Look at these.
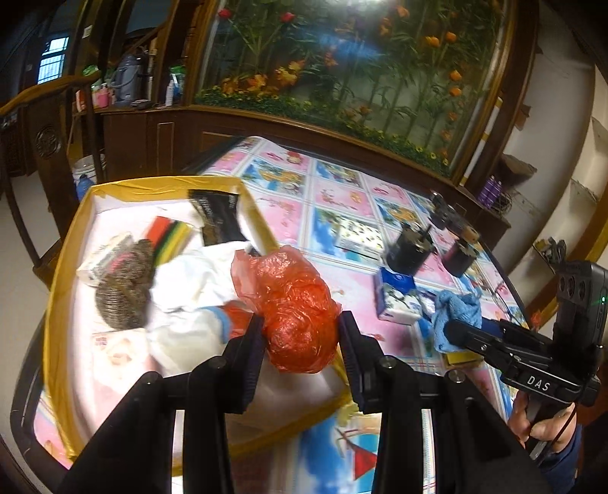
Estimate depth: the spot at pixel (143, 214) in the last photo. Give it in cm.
26.0 centimeters
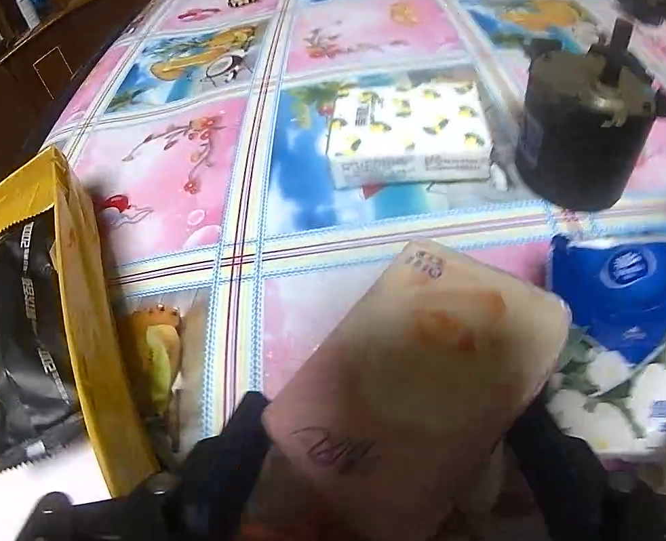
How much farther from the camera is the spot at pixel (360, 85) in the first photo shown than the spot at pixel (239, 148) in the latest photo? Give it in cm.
83.9 centimeters
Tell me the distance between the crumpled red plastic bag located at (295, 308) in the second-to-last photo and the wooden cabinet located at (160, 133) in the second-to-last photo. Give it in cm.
152.3 centimeters
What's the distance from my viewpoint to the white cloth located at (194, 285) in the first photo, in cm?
18.8 centimeters
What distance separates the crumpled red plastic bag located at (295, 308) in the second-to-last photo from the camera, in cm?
10.5 centimeters
